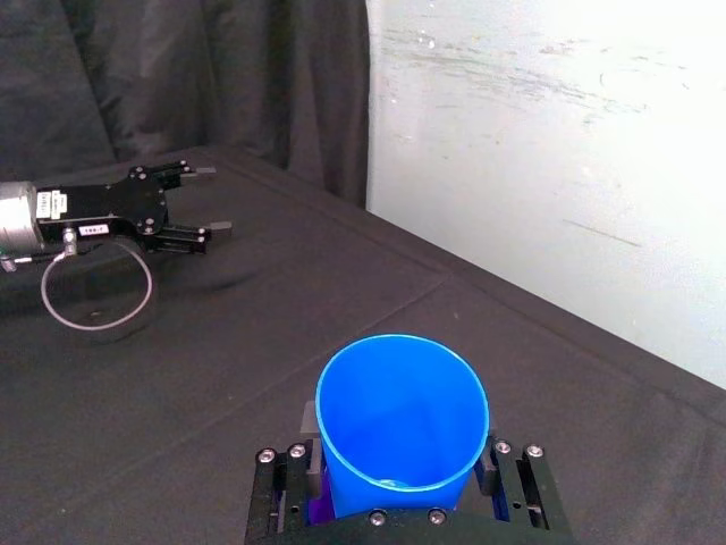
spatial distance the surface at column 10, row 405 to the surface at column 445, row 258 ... 43.4 centimetres
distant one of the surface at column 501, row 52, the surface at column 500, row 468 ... the surface at column 501, row 52
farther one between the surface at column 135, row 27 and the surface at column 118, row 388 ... the surface at column 135, row 27
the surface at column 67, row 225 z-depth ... 36.2 centimetres
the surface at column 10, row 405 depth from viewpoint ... 34.0 centimetres
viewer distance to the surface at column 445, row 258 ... 53.5 centimetres
